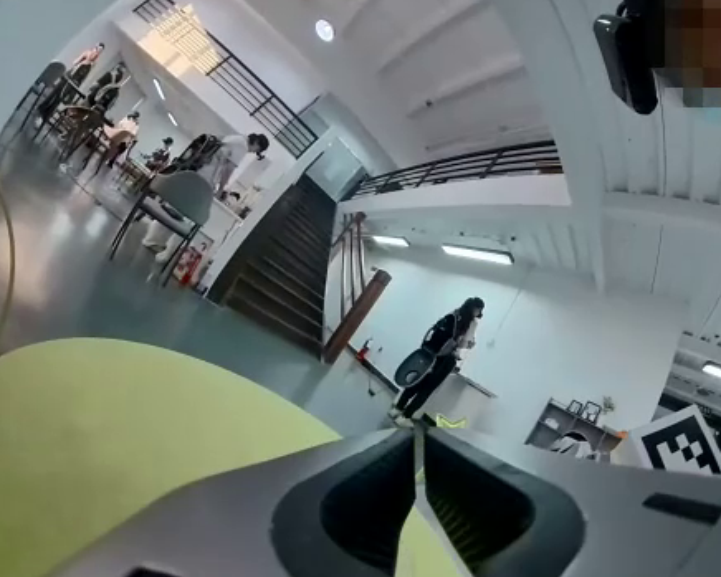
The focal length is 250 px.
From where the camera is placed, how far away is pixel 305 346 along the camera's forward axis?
276.2 centimetres

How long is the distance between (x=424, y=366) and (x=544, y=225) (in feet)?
6.389

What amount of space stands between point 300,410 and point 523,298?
3.054 m

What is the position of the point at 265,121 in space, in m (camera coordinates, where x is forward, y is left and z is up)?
(5.360, 2.347, 3.876)

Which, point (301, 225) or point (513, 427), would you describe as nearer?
point (513, 427)

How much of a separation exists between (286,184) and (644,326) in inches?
146.80

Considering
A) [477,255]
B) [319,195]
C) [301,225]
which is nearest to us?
[477,255]

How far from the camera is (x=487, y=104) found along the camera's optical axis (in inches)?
177.27

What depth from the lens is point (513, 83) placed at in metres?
3.651

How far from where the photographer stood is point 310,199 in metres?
5.525

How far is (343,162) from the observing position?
7.492 meters

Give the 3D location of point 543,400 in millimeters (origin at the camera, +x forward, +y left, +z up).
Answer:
(1880, -1756, -1111)

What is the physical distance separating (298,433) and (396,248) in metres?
5.230

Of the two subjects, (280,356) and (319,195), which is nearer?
(280,356)

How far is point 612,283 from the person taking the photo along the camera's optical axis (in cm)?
189.4

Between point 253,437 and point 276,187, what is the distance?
7.459ft

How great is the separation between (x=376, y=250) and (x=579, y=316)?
461.1 centimetres

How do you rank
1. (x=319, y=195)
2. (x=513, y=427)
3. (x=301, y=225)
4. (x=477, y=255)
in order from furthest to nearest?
(x=319, y=195) → (x=301, y=225) → (x=477, y=255) → (x=513, y=427)

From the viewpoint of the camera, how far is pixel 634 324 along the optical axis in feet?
5.039

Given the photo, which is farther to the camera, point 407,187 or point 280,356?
point 407,187

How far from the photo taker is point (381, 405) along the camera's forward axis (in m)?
2.965

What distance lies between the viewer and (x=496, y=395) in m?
2.150

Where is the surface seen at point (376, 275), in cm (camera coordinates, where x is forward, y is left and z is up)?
(290.1, -17.7, 15.5)
